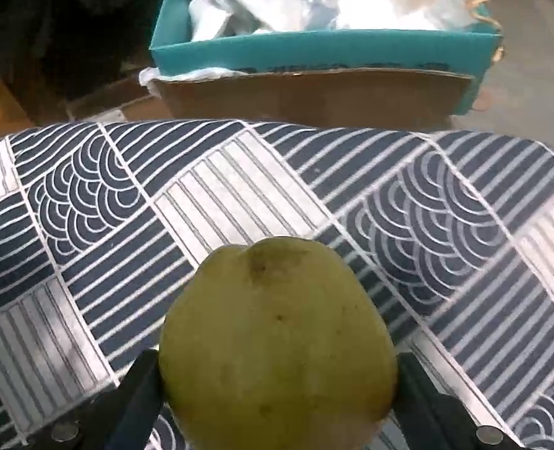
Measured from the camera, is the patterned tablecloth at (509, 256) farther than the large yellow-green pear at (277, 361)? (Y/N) Y
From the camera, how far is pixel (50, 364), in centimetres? 17.9 centimetres
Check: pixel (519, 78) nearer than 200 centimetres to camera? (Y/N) Y
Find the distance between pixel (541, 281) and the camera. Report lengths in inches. 7.0 inches
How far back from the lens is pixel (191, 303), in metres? 0.100 metres
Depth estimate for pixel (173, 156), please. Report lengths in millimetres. 220 millimetres
